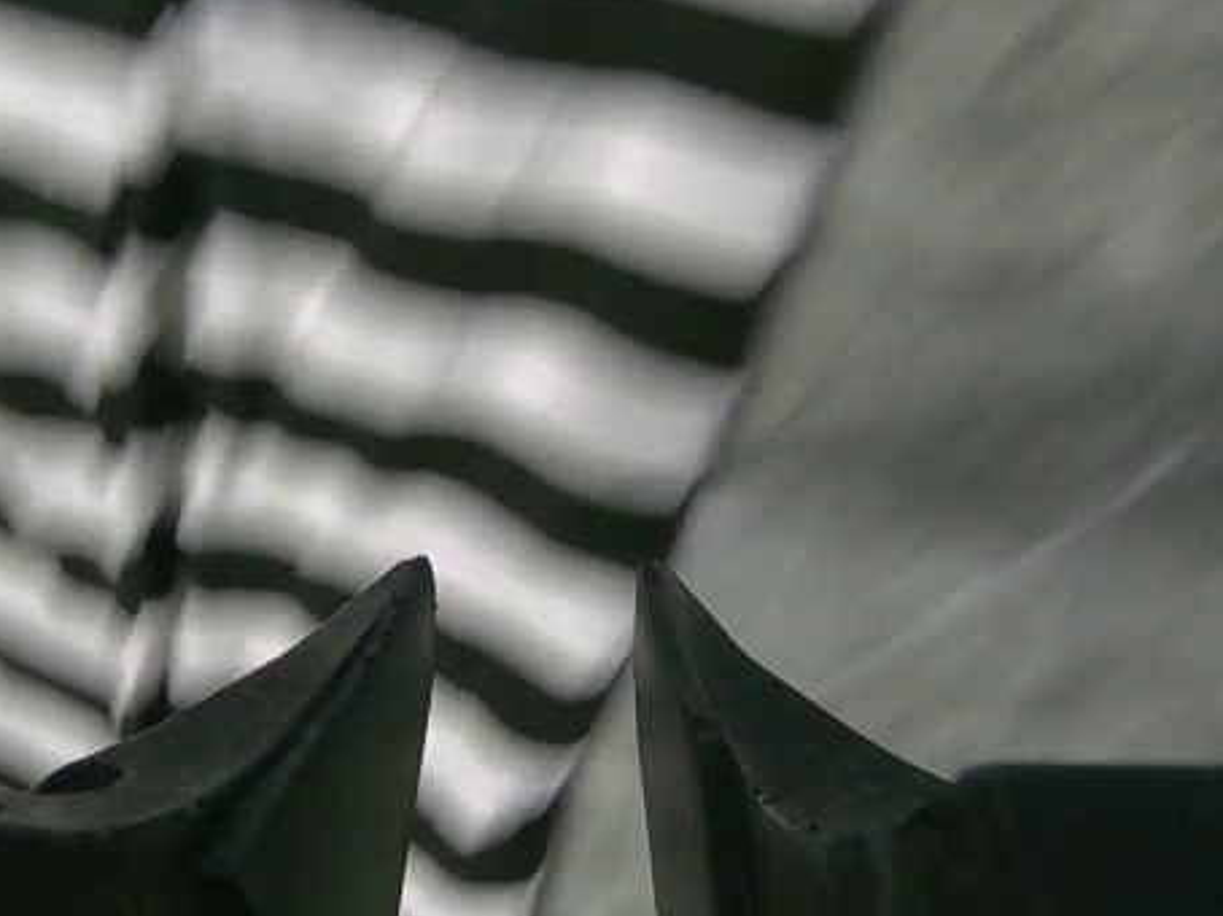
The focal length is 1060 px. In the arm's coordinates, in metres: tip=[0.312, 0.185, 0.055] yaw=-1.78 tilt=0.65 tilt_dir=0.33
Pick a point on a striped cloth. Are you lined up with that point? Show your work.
Striped cloth: pixel (305, 200)
Spot straight below the gripper: (624, 492)
Gap right in the image ≈ -0.059 m
Gap up in the image ≈ 0.049 m
Image right, in the arm's axes = (cos(yaw), sin(yaw)) = (cos(-1.78), sin(-1.78)) = (-0.208, -0.978)
Image up, in the arm's axes = (-sin(yaw), cos(yaw)) = (0.978, -0.208)
Move = gap right × image right + gap up × image up = -0.059 × (-0.208, -0.978) + 0.049 × (0.978, -0.208) = (0.060, 0.048) m
New position = tip + move = (0.312, 0.185) + (0.060, 0.048) = (0.372, 0.233) m
Length of the move = √(0.060² + 0.048²) = 0.077 m
Lined up (within 0.02 m)? 0.077 ≥ 0.02, so no
